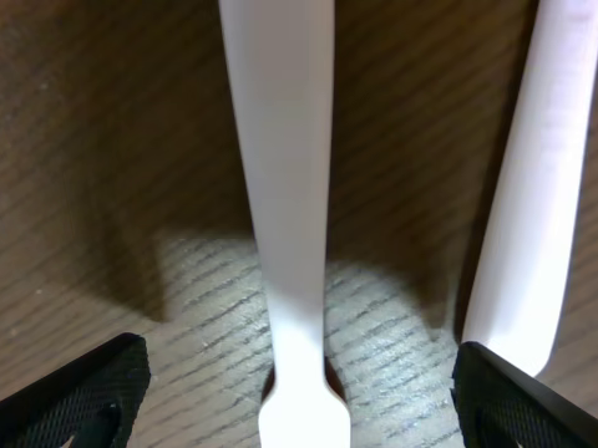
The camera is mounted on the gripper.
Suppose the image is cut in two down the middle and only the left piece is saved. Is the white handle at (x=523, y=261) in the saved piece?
No

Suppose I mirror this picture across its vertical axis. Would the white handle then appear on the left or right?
Left

